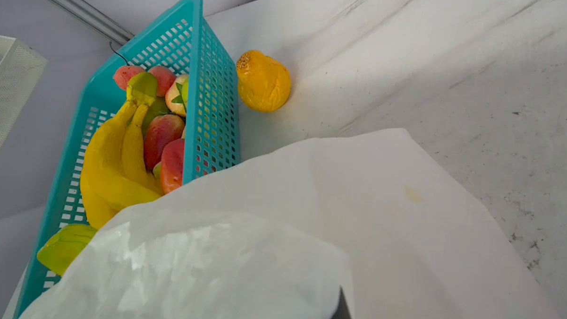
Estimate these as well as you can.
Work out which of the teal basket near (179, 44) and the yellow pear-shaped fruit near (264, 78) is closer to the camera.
the yellow pear-shaped fruit
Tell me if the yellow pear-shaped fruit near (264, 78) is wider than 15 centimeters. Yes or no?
no
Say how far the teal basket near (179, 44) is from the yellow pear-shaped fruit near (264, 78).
19.0 centimeters
